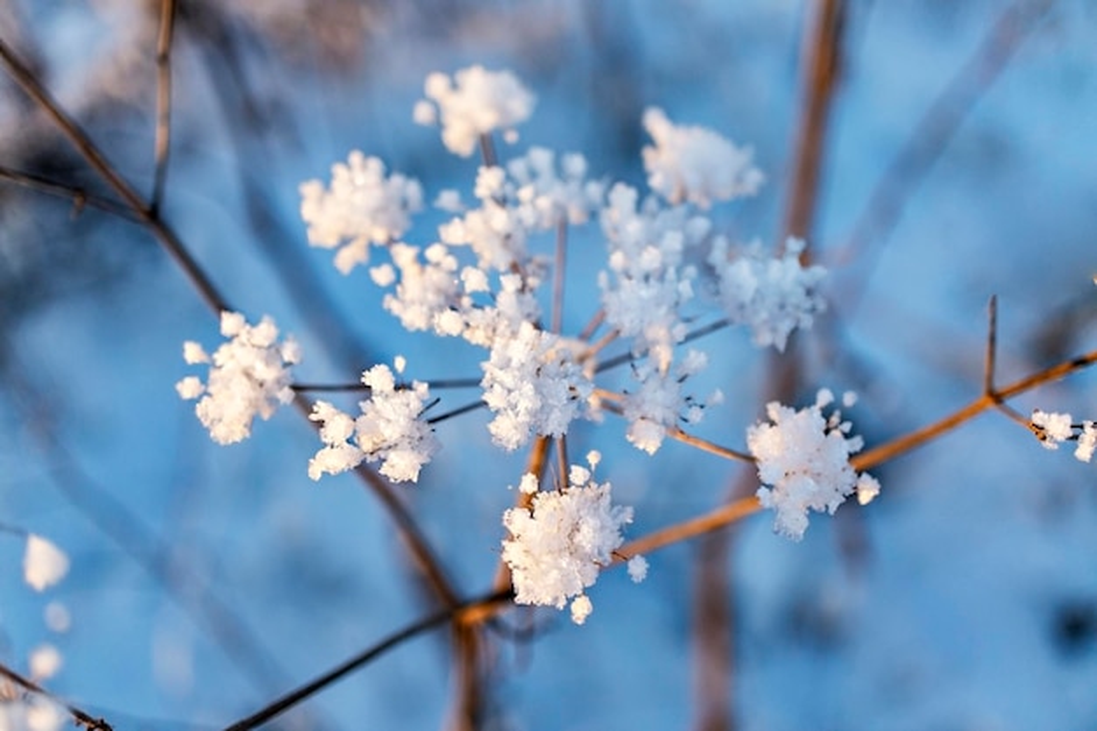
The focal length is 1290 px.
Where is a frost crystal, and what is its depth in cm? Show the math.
Location: (805, 463)
Endpoints: (796, 411), (803, 535)
Span in pixels = sqrt((803 - 796)**2 + (535 - 411)**2) = 124 px
True span ~ 1.0 cm
Depth = focal length * true span / span in pixels = 1290 * 1.0 / 124 = 10.4 cm
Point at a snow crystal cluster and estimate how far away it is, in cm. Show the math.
Location: (514, 330)
Endpoints: (188, 346), (845, 425)
Span in pixels = sqrt((845 - 188)**2 + (425 - 346)**2) = 662 px
True span ~ 6.1 cm
Depth = focal length * true span / span in pixels = 1290 * 6.1 / 662 = 11.9 cm
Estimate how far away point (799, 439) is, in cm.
10.8
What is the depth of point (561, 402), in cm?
10.5
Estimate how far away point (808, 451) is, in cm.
10.8
